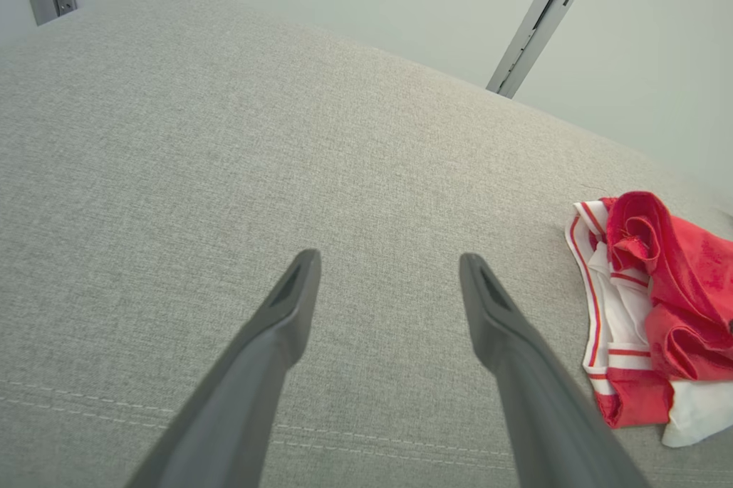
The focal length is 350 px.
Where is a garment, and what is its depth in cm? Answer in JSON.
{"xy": [699, 285], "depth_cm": 21.6}
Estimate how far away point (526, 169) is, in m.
0.344
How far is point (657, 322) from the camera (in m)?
0.224
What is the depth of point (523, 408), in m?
0.065
